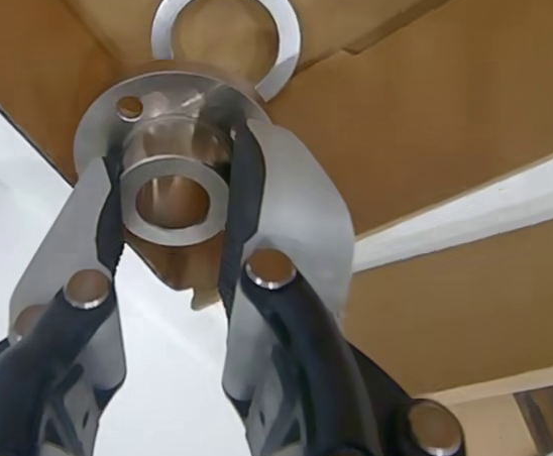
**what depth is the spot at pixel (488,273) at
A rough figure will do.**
214 millimeters

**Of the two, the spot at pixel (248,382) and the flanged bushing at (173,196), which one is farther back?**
the flanged bushing at (173,196)

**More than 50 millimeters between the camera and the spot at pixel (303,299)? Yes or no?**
yes

